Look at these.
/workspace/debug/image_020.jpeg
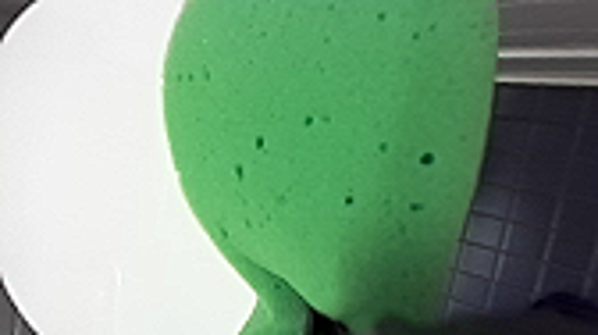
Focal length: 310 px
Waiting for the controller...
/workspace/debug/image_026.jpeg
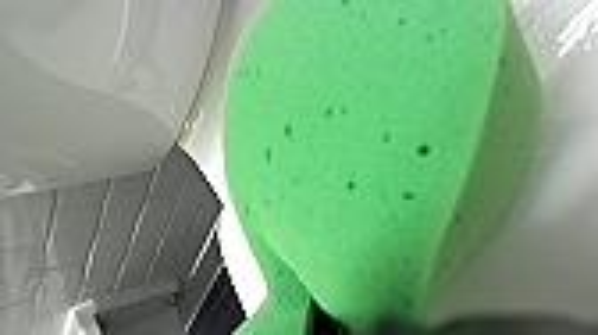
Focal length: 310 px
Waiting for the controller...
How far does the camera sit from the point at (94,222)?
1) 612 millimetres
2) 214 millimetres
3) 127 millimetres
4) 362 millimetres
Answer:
1
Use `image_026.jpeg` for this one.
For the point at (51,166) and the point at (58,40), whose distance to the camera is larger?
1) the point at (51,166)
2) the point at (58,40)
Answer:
1
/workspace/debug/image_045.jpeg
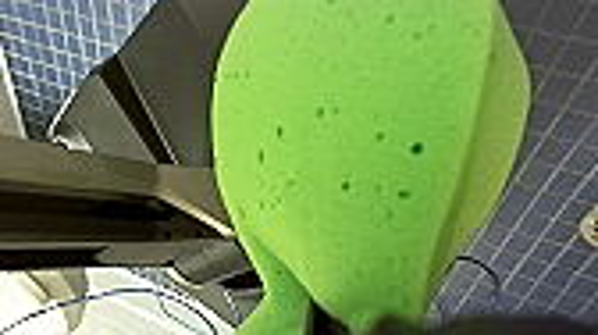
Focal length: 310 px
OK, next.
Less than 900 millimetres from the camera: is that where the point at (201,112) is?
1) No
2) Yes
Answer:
2
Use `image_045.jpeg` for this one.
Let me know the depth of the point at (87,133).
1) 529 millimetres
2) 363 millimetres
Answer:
1
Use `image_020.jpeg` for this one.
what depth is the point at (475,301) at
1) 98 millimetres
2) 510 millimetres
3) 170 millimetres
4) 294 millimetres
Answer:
2
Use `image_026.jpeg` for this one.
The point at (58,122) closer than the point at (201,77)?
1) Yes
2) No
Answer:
1
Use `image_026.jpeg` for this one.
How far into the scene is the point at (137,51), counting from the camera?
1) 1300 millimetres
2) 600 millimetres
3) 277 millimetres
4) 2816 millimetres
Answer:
3
